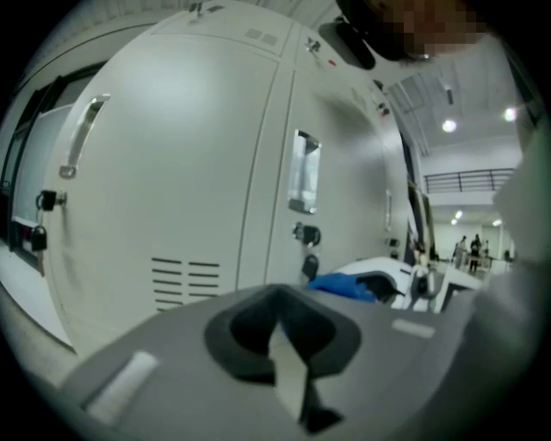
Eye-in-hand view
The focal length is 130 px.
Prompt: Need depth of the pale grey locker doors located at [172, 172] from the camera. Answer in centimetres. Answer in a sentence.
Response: Seen from the camera, the pale grey locker doors located at [172, 172] lies at a depth of 9.7 cm.

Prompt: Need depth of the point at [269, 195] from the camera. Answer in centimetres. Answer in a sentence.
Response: Seen from the camera, the point at [269, 195] lies at a depth of 13.9 cm.

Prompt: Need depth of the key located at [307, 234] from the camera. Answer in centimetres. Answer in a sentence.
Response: Seen from the camera, the key located at [307, 234] lies at a depth of 14.8 cm.

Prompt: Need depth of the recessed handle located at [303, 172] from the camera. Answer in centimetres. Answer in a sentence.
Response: Seen from the camera, the recessed handle located at [303, 172] lies at a depth of 15.8 cm.

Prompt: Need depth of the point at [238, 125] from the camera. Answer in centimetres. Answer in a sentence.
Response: Seen from the camera, the point at [238, 125] lies at a depth of 12.1 cm.

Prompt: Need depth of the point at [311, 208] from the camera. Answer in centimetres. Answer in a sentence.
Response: Seen from the camera, the point at [311, 208] lies at a depth of 16.4 cm.

